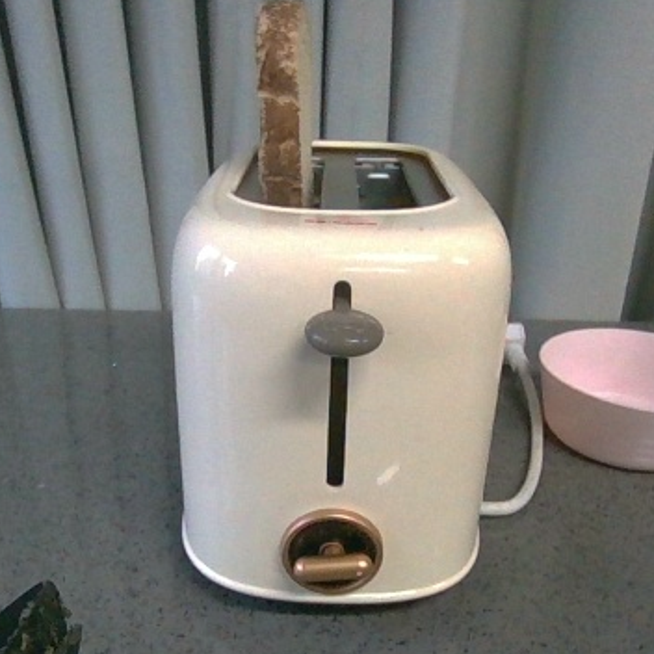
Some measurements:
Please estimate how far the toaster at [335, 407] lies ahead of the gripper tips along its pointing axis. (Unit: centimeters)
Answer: 14.8
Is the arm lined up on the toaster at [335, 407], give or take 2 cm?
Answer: no
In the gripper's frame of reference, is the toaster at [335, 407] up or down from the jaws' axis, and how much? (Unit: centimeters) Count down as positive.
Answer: 4.9
